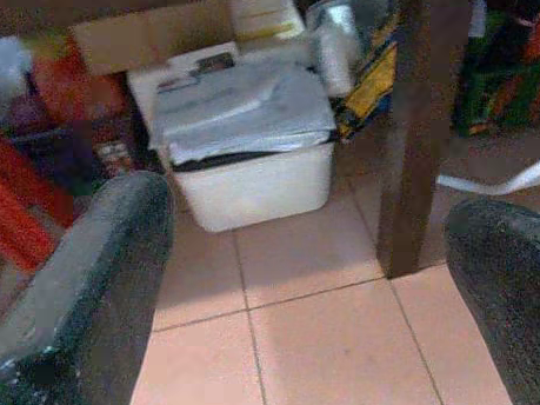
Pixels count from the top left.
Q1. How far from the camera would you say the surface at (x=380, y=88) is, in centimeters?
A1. 99.4 centimeters

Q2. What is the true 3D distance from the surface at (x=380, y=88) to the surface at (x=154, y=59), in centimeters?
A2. 47.8 centimeters

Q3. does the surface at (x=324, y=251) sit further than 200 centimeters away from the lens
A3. no

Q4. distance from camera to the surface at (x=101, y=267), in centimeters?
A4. 6.8 centimeters

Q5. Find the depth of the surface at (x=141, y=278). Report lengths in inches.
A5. 3.2 inches

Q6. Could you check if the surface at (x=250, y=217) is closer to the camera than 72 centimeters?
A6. no

